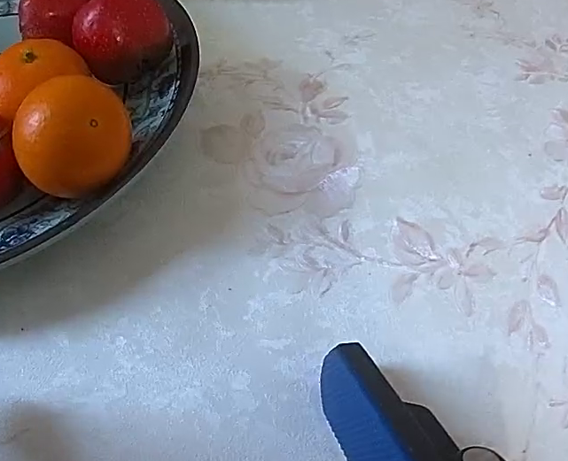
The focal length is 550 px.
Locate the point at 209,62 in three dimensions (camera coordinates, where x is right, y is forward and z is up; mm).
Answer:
(-26, 195, 62)

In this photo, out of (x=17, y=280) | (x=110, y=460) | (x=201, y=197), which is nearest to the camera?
(x=110, y=460)

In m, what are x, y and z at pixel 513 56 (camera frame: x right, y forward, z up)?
(0.102, 0.210, 0.070)

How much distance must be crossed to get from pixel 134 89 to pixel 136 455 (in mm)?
116

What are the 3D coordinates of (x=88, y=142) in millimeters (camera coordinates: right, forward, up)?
(-46, 121, 21)

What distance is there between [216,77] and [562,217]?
0.129 meters

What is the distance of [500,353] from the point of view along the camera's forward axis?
134mm

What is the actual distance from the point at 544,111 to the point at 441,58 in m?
0.046

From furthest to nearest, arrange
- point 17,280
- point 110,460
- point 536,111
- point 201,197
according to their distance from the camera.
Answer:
point 536,111 > point 201,197 > point 17,280 > point 110,460

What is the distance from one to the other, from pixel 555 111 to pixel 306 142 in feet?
0.339

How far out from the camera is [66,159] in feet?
0.397

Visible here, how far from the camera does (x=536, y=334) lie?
138mm

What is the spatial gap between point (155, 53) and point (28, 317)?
0.089m

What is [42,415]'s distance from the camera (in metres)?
0.113

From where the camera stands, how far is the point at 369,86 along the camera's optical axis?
0.631ft

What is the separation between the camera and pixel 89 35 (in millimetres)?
152

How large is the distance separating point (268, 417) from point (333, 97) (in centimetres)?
11.2

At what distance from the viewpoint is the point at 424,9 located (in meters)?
0.229

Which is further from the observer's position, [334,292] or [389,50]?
[389,50]

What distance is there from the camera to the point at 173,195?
0.156 m

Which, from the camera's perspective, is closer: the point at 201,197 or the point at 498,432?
the point at 498,432

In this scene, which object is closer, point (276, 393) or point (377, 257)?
point (276, 393)

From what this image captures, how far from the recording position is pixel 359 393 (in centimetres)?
10.0
